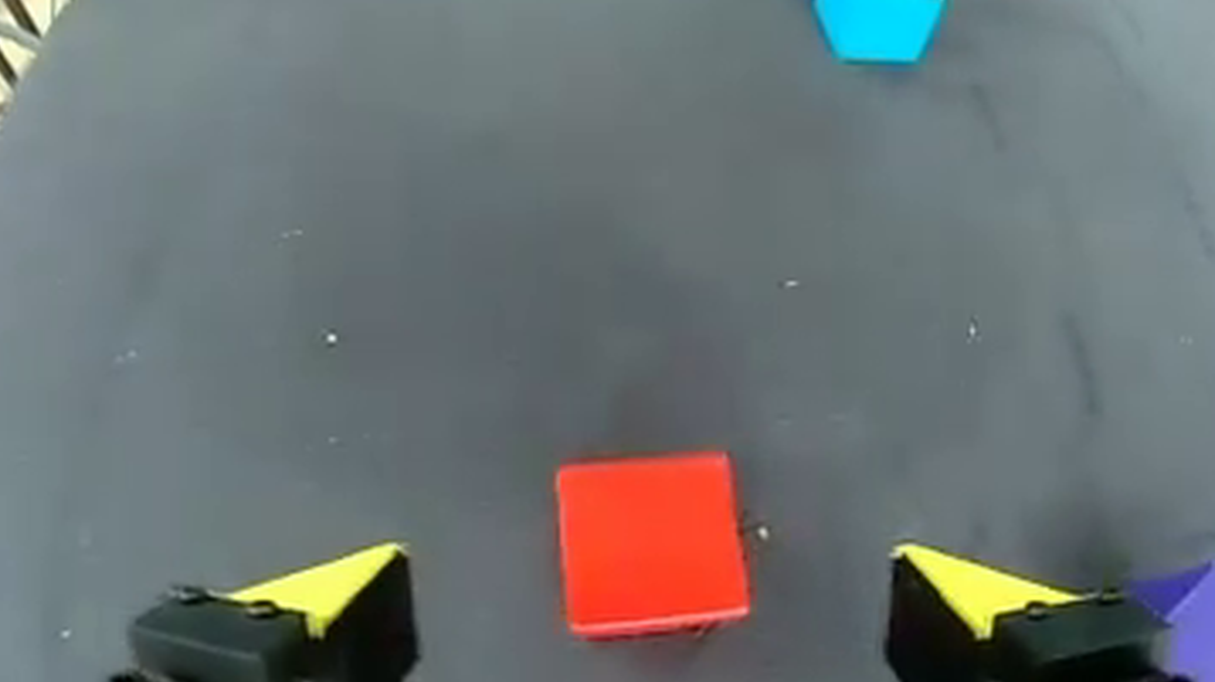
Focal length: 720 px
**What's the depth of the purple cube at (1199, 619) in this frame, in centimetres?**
11.3cm

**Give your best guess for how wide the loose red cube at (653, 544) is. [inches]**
1.2in

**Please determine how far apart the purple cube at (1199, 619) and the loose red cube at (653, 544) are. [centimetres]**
11.9cm

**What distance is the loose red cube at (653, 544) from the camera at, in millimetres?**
116mm

